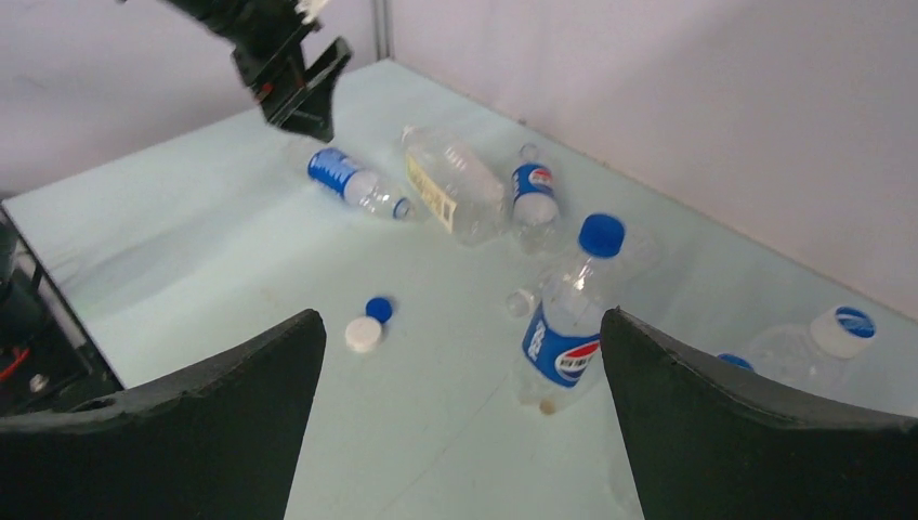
> Suppose the image were accidentally flipped top-to-bottom. On which side of centre would the white cap at pixel [842, 329] then be, left or right? Answer in JSON.
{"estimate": "right"}
> With the camera's leftward direction counted as positive, is the sideways correction the gripper needs to line up with the white cap at pixel [842, 329] positive or negative? Answer in JSON.
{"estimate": "negative"}
> Fill the blank with left or right so the sentence is incorrect for the camera view: 'The gripper is not to the ___ of the blue cap at pixel [601, 238].'
Answer in JSON.
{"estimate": "left"}
> If the photo is rotated 90 degrees clockwise, which ends up farther left: the white cap at pixel [842, 329] or the blue cap at pixel [601, 238]? Answer in JSON.
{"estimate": "the white cap"}
